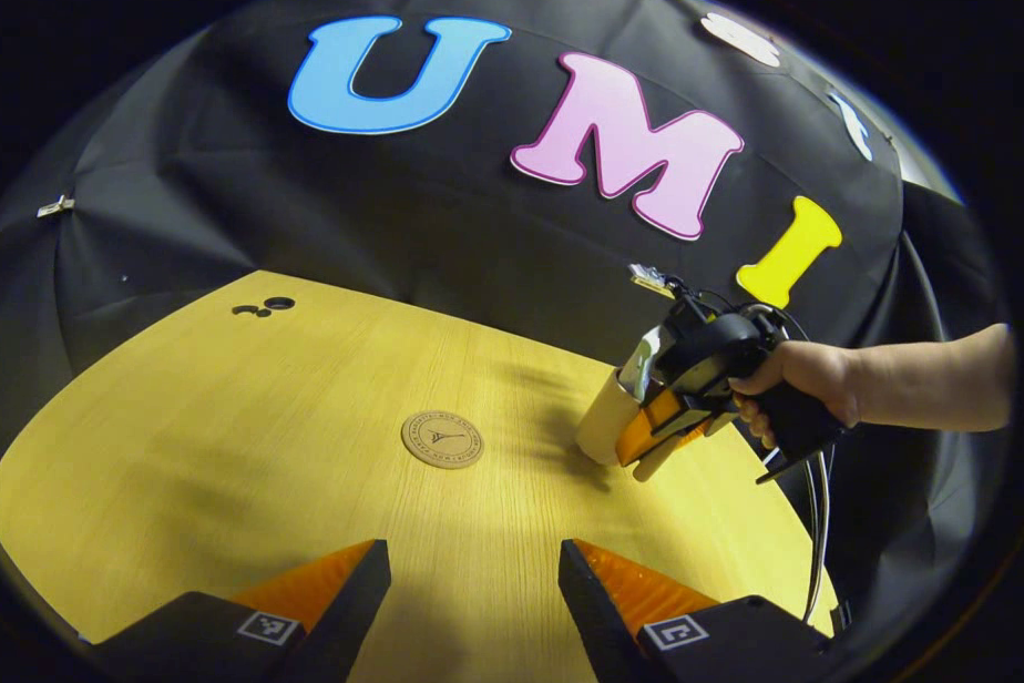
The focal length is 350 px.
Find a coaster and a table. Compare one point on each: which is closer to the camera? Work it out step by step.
Coaster: pixel (442, 439), depth: about 36.8 cm
Table: pixel (215, 449), depth: about 24.8 cm
Comparison: 24.8 < 36.8
Closer: table
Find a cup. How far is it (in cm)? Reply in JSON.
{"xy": [603, 418], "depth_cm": 35.1}
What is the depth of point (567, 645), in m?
0.196
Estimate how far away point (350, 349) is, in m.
0.461
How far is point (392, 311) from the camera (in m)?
0.610
